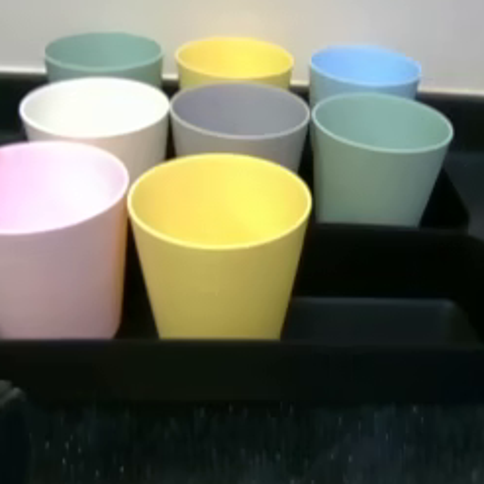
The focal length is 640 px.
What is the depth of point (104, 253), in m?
0.263
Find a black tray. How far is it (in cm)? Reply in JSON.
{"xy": [410, 322], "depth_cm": 33.5}
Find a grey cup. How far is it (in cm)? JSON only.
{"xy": [236, 118], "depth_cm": 36.5}
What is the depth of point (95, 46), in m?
0.415
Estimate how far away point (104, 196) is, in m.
0.284
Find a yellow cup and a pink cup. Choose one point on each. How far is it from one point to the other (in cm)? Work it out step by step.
Yellow cup: pixel (218, 204), depth ≈ 29.5 cm
Pink cup: pixel (30, 196), depth ≈ 28.6 cm
Difference across the image ≈ 8.4 cm
Depth difference = 29.5 − 28.6 = 0.9 cm
Total distance = √(difference across the image² + depth difference²) = √(8.4² + 0.9²) = 8.4 cm
